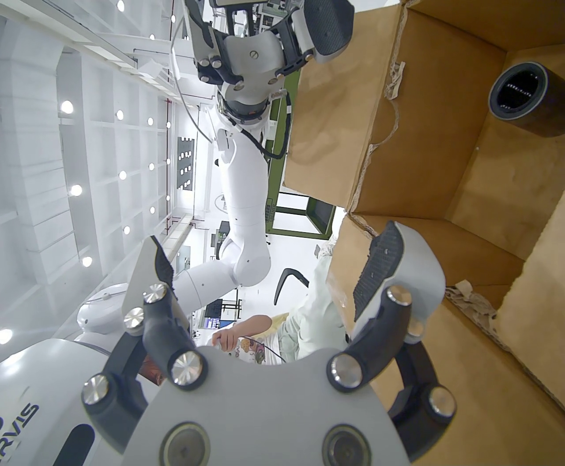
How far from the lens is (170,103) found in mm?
6413

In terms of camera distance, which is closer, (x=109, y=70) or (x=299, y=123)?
(x=299, y=123)

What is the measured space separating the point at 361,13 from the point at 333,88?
0.264 feet

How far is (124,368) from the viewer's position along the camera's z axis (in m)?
0.065

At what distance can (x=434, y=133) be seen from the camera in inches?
10.07

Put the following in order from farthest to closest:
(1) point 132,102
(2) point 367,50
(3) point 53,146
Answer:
1. (1) point 132,102
2. (3) point 53,146
3. (2) point 367,50

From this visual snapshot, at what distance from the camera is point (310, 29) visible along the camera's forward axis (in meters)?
0.187

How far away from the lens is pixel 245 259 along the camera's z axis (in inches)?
17.95

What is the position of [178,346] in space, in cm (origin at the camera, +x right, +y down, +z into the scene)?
(-3.0, 3.7, 6.4)

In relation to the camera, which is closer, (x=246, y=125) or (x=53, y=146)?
(x=246, y=125)

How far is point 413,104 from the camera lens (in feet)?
0.778

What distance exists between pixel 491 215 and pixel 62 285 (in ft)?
20.481

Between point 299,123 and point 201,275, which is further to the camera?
point 201,275

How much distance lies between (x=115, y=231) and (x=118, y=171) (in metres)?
1.506

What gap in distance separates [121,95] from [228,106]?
6.440m

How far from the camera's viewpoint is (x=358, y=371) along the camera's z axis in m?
0.054

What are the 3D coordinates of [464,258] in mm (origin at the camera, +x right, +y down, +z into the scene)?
(176, 31, 184)

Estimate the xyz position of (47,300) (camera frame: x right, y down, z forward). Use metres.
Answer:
(-4.530, 1.503, 3.842)

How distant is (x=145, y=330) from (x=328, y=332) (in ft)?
1.814

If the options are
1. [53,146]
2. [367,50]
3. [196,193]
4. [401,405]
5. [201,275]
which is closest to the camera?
[401,405]

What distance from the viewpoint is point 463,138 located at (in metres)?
0.262

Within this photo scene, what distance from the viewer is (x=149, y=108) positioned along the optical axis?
565.7 centimetres

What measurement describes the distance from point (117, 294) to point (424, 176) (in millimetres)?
537
